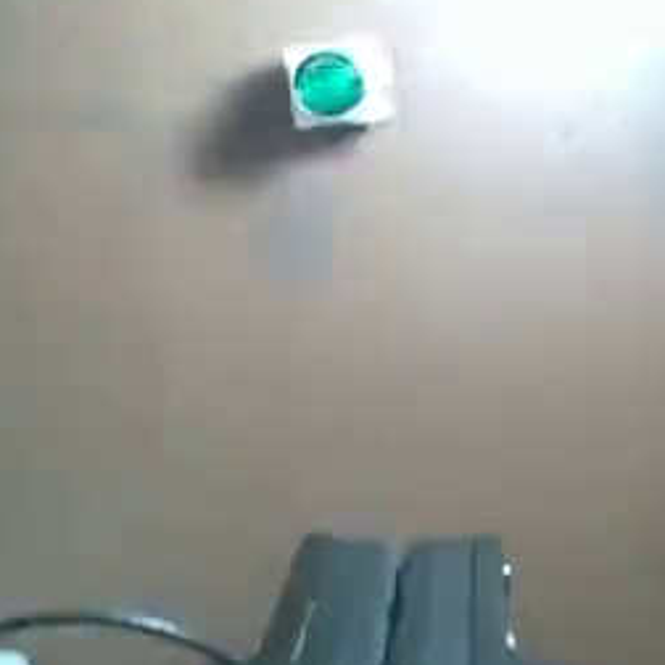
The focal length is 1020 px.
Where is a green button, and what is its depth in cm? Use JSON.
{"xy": [328, 80], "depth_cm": 34.3}
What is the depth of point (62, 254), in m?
0.431
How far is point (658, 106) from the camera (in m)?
0.429
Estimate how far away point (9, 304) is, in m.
0.434
